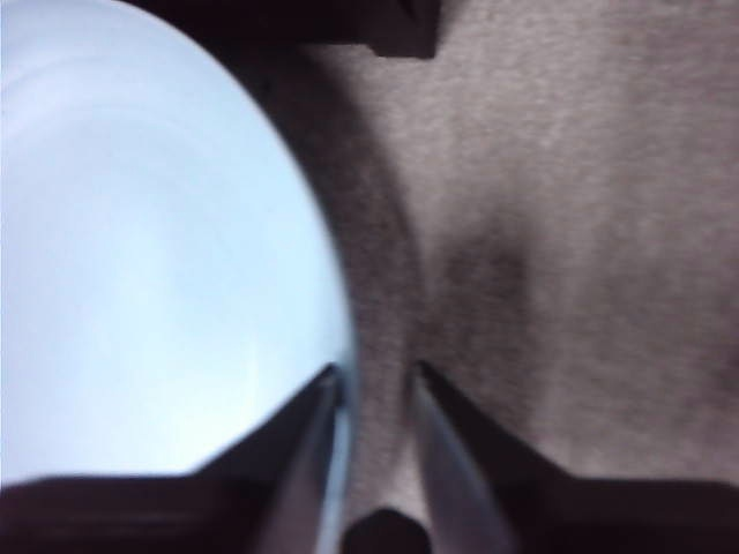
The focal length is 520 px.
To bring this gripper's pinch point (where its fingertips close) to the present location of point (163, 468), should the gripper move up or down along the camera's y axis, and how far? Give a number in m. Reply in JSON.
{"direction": "down", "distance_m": 0.029}

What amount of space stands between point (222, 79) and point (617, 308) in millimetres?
116

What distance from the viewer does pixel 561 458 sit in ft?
0.41

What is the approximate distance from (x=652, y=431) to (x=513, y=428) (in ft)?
0.10

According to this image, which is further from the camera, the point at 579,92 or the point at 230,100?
the point at 230,100

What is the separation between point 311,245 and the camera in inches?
5.43

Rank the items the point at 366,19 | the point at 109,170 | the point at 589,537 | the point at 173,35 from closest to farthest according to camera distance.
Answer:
the point at 589,537 < the point at 366,19 < the point at 173,35 < the point at 109,170

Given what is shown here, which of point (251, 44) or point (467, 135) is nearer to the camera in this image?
point (467, 135)

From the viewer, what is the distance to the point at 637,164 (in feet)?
0.38

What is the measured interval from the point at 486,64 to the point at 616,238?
52 mm

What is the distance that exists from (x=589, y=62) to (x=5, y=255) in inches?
7.51

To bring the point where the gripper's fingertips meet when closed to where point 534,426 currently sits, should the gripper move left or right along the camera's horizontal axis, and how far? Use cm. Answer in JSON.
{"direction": "right", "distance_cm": 3.6}

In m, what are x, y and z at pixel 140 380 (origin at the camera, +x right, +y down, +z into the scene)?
(-0.074, 0.033, 0.162)

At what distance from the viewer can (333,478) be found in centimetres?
12.3

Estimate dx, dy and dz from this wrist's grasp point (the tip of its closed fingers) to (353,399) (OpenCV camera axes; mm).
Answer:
(-7, 0, 2)

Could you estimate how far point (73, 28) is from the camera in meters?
0.15

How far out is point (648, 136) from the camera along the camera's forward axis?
11.5 cm

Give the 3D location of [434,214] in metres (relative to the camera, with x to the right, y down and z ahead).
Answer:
(0.014, -0.016, 0.133)

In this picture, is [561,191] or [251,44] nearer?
[561,191]

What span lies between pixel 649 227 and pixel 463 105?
52 mm

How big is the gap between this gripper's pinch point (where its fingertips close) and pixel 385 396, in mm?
16

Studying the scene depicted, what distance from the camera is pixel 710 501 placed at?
56mm

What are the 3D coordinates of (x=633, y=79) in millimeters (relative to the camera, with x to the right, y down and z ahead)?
(56, -43, 116)

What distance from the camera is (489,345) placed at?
5.08 inches

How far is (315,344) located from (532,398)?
57 millimetres

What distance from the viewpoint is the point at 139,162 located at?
0.16 m

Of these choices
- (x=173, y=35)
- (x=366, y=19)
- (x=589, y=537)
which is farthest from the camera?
(x=173, y=35)
